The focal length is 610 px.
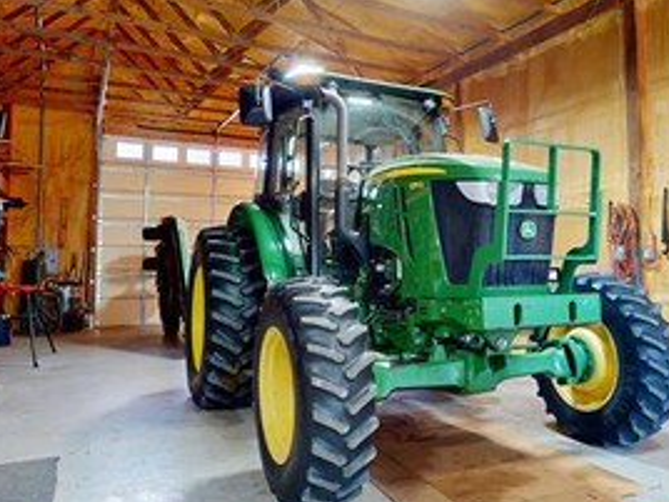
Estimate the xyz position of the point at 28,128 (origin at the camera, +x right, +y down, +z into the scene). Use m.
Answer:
(-5.04, -2.11, 11.20)

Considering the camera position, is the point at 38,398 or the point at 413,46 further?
the point at 413,46

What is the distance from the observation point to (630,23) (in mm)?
4894

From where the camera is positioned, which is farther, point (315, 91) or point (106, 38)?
point (106, 38)

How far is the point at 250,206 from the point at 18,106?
8443mm

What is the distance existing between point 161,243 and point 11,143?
3876 mm

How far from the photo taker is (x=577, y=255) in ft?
9.11

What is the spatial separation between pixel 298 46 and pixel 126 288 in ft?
18.0

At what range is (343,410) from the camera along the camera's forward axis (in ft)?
7.63

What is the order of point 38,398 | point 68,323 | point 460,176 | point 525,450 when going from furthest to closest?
point 68,323 > point 38,398 > point 525,450 > point 460,176

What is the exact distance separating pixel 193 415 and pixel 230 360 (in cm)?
48

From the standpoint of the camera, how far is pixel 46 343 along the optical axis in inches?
350

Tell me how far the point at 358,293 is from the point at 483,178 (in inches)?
41.4

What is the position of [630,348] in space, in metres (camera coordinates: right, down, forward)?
(1.55, 0.51, 3.00)

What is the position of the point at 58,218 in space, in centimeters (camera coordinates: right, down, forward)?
(-453, -58, 1117)

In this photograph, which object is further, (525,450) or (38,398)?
(38,398)

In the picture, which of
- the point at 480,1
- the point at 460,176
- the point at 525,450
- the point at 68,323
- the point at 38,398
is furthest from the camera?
the point at 68,323

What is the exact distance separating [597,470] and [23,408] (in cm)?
385

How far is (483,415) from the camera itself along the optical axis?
4.01m

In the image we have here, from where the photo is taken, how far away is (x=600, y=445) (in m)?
3.20

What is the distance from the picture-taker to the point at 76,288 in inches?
425

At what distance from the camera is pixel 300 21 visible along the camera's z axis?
6.84 metres

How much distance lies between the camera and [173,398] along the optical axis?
16.0 ft
